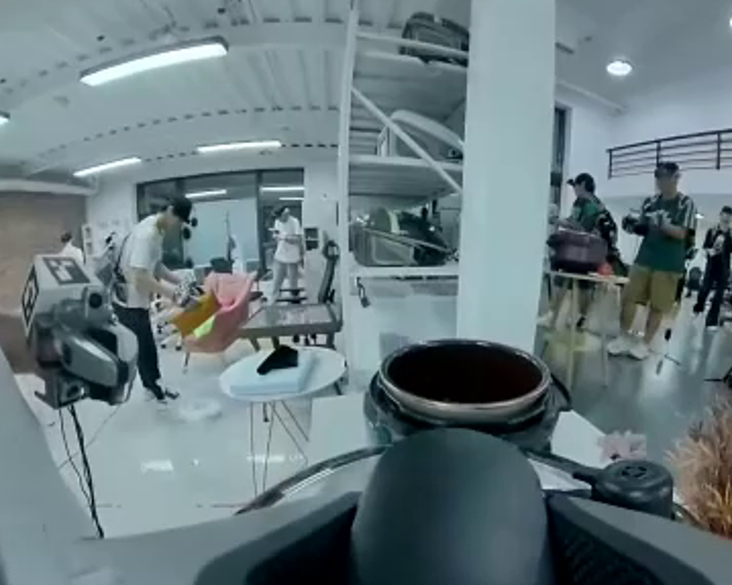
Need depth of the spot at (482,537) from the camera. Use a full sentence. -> The distance between the lens and the spot at (482,537) is 6.9 cm.
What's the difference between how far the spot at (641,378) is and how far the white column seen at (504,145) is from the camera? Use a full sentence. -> The spot at (641,378) is farther from the camera than the white column seen at (504,145) by 64.5 cm.
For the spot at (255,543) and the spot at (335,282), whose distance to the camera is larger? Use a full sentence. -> Of the spot at (255,543) and the spot at (335,282), the one with the larger depth is the spot at (335,282).
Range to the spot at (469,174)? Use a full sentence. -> The scene depth at the spot at (469,174) is 108.3 cm.
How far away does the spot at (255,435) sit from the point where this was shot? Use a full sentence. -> Measured from the camera, the spot at (255,435) is 187.2 cm away.
